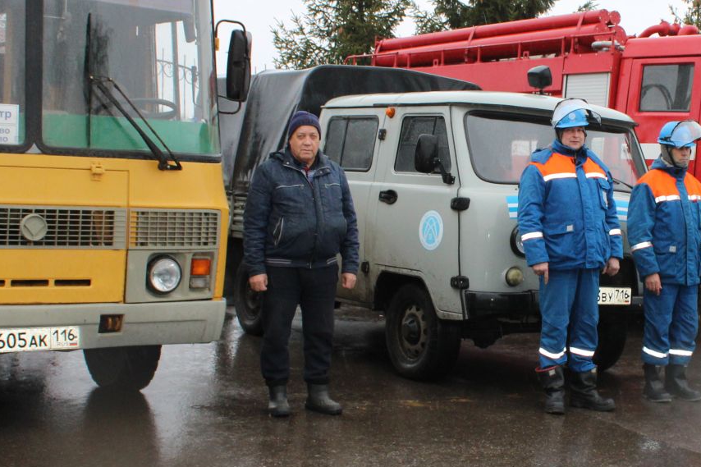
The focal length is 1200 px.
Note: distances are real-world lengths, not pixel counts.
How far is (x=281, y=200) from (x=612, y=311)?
9.13 feet

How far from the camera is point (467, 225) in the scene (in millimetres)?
7911

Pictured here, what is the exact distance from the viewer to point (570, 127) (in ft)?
24.3

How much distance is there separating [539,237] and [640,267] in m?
0.95

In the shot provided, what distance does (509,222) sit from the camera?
7912mm

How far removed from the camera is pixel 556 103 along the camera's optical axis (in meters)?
8.39

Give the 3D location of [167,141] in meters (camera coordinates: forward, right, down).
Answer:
(6.90, -1.01, -0.51)

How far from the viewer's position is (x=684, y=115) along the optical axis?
1090cm

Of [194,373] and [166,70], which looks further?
[194,373]

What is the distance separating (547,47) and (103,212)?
702 centimetres

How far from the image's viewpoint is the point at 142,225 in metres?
6.78

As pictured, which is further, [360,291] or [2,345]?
[360,291]

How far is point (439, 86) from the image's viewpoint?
1070cm

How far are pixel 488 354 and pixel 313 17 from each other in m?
13.4

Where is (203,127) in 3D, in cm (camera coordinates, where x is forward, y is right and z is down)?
(706, -84, -61)

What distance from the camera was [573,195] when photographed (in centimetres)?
741

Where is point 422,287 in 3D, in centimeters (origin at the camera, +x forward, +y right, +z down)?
(839, 50, 38)

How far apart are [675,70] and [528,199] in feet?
14.3

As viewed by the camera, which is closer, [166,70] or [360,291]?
[166,70]

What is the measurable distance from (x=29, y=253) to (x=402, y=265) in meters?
2.83

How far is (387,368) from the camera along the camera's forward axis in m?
9.12
